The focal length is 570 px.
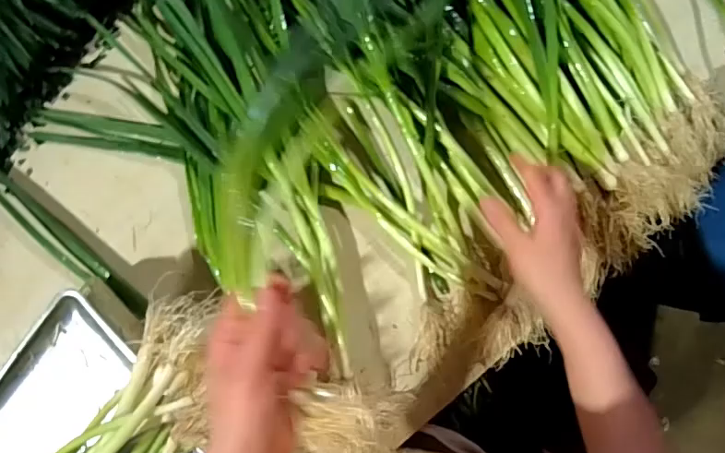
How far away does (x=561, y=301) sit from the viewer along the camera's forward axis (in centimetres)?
43.5

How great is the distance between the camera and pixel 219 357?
32.0 cm

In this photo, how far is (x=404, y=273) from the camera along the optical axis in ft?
2.07

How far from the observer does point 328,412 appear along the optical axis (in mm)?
335

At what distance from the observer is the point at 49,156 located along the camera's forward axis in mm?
656

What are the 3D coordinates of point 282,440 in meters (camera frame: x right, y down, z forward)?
(-0.051, 0.131, 0.333)

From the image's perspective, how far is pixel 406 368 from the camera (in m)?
0.62

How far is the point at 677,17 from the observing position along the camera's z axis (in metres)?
0.68

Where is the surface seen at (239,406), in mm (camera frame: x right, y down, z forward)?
(-71, 101, 308)

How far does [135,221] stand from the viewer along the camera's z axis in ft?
2.11

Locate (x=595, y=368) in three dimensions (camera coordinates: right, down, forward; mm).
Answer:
(185, 109, 417)

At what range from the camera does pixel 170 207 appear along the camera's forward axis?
2.090 feet
